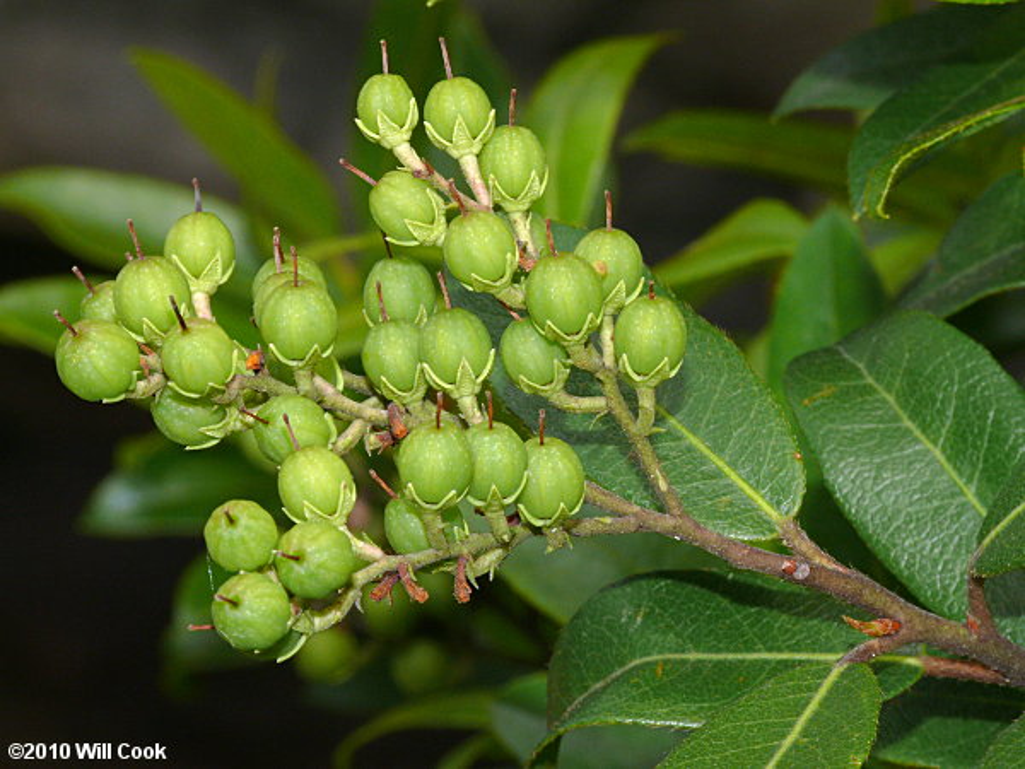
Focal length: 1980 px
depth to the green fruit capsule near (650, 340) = 5.4 inches
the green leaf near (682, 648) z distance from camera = 6.3 inches
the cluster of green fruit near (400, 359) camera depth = 5.5 inches
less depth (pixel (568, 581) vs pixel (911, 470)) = pixel (911, 470)
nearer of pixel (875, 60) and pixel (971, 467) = pixel (971, 467)
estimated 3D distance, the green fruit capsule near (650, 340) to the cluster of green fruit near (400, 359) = 0.7 inches
